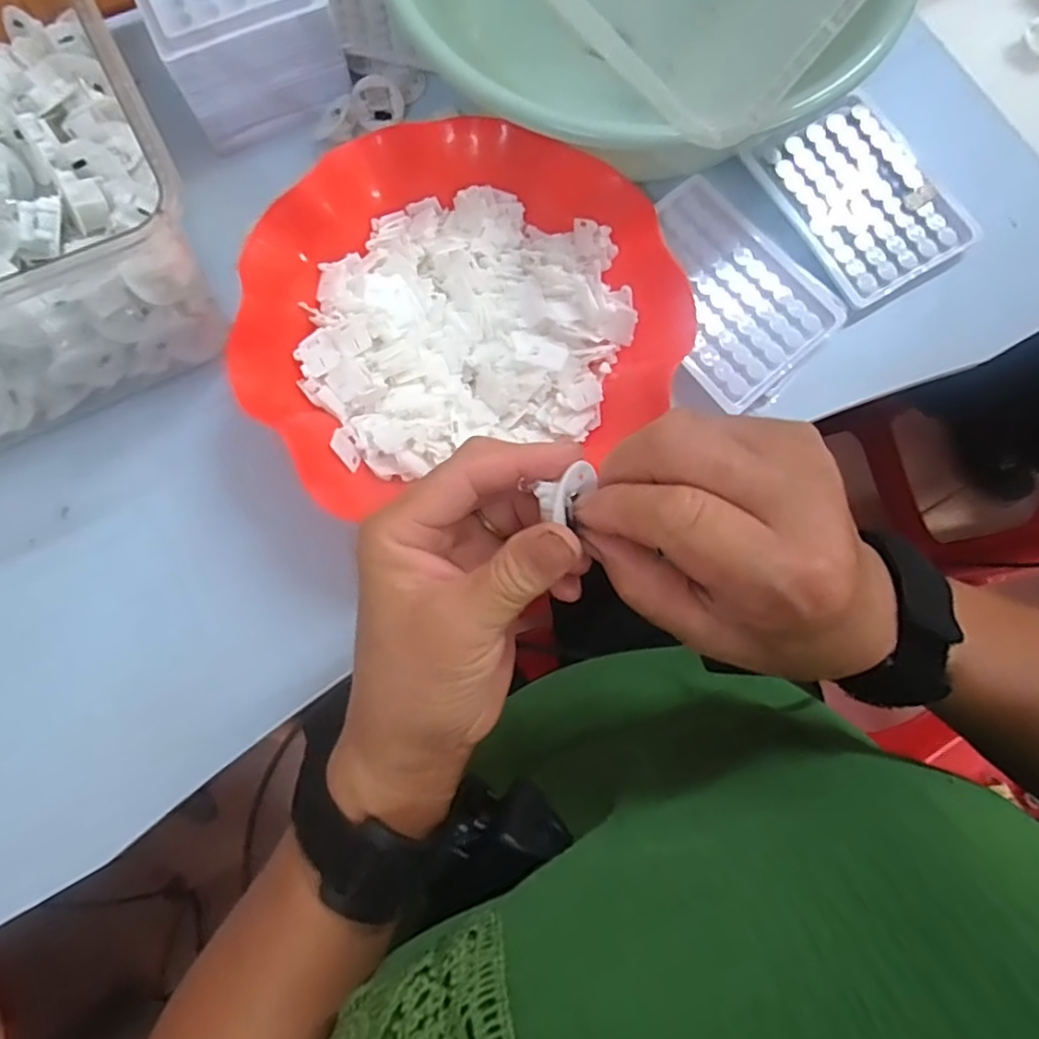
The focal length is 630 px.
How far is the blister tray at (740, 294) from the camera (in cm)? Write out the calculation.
Endpoints: (656, 204), (806, 357)
Physical size ~ 12.9 cm
Size in pixels = sqrt((806 - 656)**2 + (357 - 204)**2) = 214 px
Distance from the camera = focal length * physical size / size in pixels = 630 * 12.9 / 214 = 38.0 cm
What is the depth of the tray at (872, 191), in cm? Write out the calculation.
Endpoints: (806, 124), (921, 278)
Physical size ~ 12.0 cm
Size in pixels = sqrt((921 - 806)**2 + (278 - 124)**2) = 192 px
Distance from the camera = focal length * physical size / size in pixels = 630 * 12.0 / 192 = 39.4 cm
